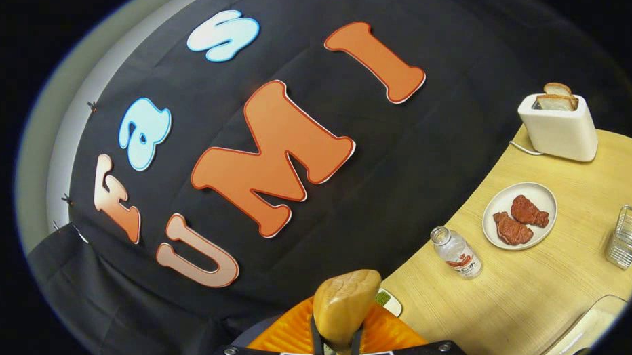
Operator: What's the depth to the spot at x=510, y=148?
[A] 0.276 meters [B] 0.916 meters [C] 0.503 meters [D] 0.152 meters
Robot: C
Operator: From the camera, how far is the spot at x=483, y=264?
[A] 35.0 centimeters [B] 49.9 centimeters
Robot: A
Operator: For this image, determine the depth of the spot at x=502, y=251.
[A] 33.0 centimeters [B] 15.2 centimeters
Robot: A
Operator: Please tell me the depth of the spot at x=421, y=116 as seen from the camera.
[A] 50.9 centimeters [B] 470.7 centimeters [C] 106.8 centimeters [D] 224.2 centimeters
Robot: A
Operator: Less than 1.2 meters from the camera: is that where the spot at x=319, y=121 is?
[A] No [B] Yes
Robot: B
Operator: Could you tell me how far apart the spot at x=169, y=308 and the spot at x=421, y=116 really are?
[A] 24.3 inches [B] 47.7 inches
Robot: B
